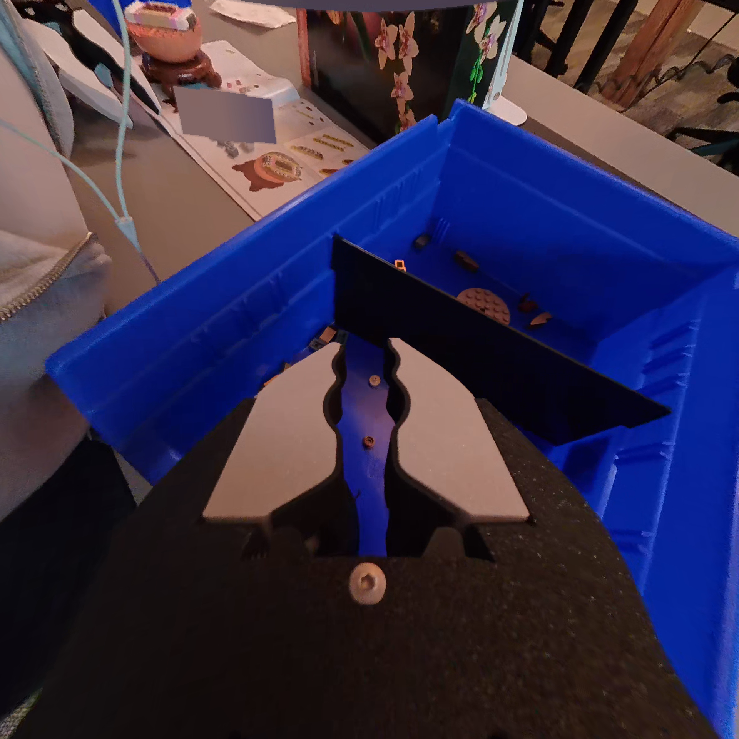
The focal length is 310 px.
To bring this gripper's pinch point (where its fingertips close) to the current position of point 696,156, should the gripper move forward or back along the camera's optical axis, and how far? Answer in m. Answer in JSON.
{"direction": "forward", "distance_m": 0.291}

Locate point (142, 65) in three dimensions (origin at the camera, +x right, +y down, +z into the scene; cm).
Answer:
(-29.9, -40.0, 40.8)

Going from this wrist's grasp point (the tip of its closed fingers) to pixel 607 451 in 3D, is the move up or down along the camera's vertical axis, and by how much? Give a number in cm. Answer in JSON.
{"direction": "down", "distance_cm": 5.6}

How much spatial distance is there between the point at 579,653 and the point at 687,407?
0.17 m

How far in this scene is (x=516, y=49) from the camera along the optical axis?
1.37 meters

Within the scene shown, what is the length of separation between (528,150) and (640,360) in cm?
15.9

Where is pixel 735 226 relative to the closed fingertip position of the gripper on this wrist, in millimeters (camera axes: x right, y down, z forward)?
(433, -158, 223)

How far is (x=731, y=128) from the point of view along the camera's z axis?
1.90 metres

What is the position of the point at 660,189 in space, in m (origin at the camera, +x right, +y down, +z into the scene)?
(0.365, -0.225, 0.389)

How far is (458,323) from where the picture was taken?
0.18m

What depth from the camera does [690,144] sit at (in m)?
1.78

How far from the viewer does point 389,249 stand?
10.00 inches

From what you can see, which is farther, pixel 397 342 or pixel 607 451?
pixel 607 451

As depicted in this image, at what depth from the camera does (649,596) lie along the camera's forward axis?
109mm

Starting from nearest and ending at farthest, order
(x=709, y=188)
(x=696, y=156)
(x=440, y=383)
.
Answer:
(x=440, y=383)
(x=709, y=188)
(x=696, y=156)

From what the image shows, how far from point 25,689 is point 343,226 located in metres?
0.31

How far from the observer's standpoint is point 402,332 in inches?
8.20

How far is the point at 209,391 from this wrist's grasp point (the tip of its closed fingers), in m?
0.09

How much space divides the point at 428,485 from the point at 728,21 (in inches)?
173.86

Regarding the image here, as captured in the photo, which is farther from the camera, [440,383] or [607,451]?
[607,451]

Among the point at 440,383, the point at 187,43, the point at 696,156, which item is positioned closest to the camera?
the point at 440,383

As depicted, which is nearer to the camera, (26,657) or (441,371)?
(441,371)

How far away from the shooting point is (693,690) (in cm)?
8.6

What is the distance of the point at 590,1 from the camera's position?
1393 millimetres

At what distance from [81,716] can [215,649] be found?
15mm

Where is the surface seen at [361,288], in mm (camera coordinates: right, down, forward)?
(-5, -51, 195)
